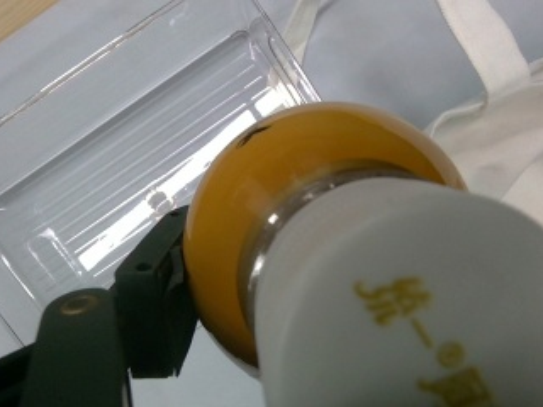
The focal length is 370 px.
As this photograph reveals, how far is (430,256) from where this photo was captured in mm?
54

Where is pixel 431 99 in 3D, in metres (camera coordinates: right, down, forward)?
(0.121, -0.079, 0.273)

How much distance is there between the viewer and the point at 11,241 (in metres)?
0.291

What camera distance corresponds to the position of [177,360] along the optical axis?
0.297 ft

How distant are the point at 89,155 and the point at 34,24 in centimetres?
10.2

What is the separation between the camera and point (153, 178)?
0.282 m

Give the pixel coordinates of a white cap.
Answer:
[324, 221]

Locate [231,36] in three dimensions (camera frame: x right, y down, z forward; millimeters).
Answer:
(-29, -123, 271)

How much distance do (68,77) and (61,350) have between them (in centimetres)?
26.6

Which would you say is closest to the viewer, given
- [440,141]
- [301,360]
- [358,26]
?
[301,360]

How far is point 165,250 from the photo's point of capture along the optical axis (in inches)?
3.80

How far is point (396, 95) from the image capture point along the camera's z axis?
274 mm

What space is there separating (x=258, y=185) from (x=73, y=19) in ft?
0.879

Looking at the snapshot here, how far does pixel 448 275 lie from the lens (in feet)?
0.176

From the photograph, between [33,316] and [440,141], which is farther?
[33,316]

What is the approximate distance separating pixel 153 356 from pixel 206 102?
0.721 feet

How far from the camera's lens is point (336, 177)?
8.5 centimetres

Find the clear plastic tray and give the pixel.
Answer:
(95, 182)
